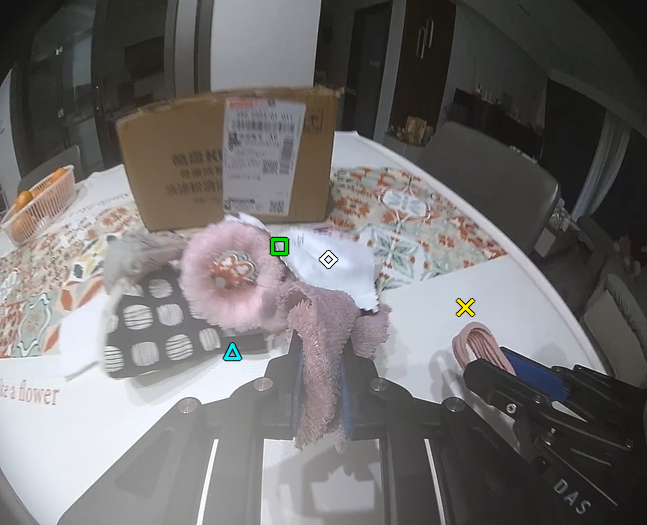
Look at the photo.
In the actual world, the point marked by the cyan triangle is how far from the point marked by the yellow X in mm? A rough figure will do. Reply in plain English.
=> About 216 mm apart.
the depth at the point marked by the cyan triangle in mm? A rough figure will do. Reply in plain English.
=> 165 mm, roughly.
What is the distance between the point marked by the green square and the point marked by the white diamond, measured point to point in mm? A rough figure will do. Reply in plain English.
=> The distance is about 34 mm.
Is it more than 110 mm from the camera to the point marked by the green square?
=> Yes.
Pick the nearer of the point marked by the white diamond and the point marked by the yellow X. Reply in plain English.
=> The point marked by the white diamond is closer.
